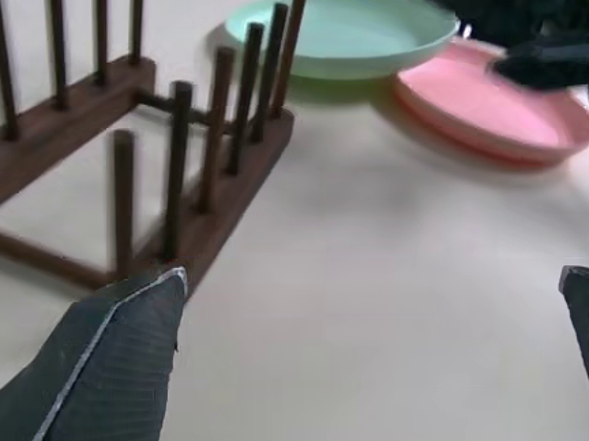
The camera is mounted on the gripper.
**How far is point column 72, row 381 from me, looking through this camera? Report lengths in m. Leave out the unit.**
0.064

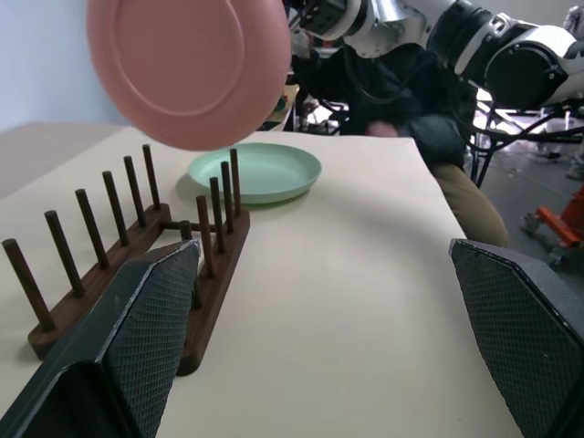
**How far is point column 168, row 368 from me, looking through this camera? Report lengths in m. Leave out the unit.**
0.079

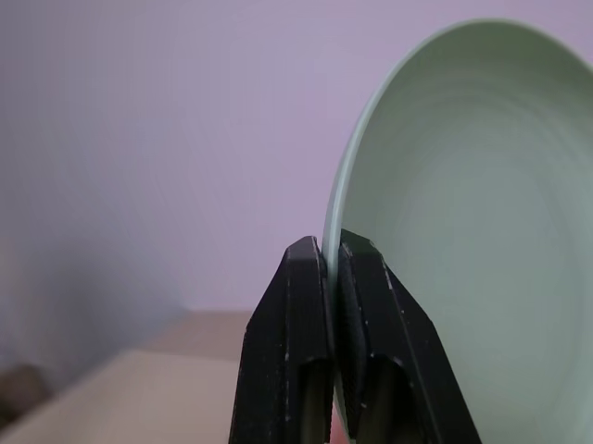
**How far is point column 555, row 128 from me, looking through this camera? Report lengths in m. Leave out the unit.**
0.159

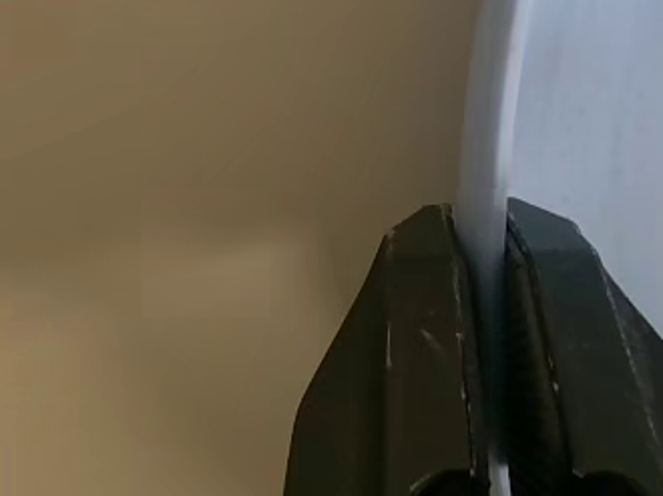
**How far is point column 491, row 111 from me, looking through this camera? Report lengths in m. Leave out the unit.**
0.080

